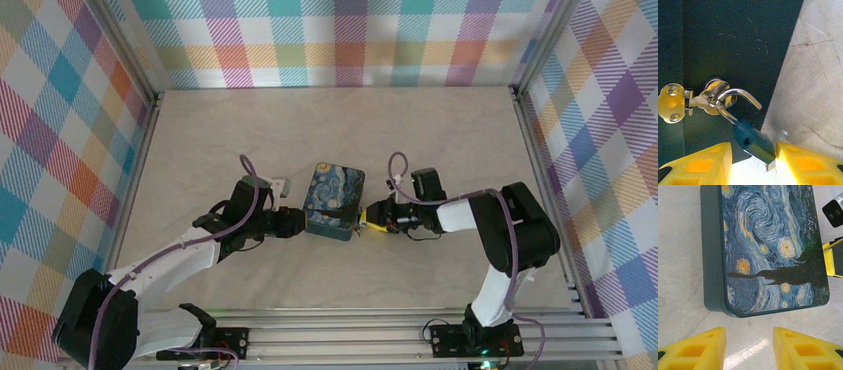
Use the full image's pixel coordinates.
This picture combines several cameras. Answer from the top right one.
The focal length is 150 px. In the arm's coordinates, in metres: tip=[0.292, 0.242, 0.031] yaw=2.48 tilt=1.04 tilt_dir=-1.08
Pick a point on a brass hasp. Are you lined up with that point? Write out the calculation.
Brass hasp: at (672, 102)
Going straight down, the gripper lands at: (753, 150)
Gap right in the picture ~ -0.002 m
Gap up in the picture ~ 0.034 m
Picture right, in the arm's axes = (cos(yaw), sin(yaw)) = (cos(2.48), sin(2.48)) = (-0.789, 0.614)
Picture up, in the arm's axes = (-sin(yaw), cos(yaw)) = (-0.614, -0.789)
Move = gap right * picture right + gap up * picture up = -0.002 * (-0.789, 0.614) + 0.034 * (-0.614, -0.789) = (-0.019, -0.028) m
Target = tip + move = (0.292, 0.242) + (-0.019, -0.028) = (0.273, 0.214) m
Length of the move = sqrt((-0.019)**2 + (-0.028)**2) = 0.034 m
Lined up (within 0.02 m)? 0.034 >= 0.02, so no
